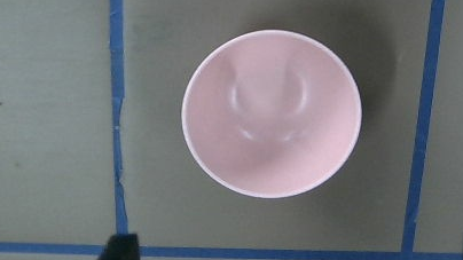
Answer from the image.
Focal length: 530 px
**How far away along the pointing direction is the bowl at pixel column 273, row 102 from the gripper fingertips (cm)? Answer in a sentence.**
The fingertips would draw level with the bowl after a forward move of 24.5 cm.

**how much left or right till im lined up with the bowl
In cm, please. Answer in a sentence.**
The lateral shift required before the jaws line up with the bowl is 0.3 cm left.

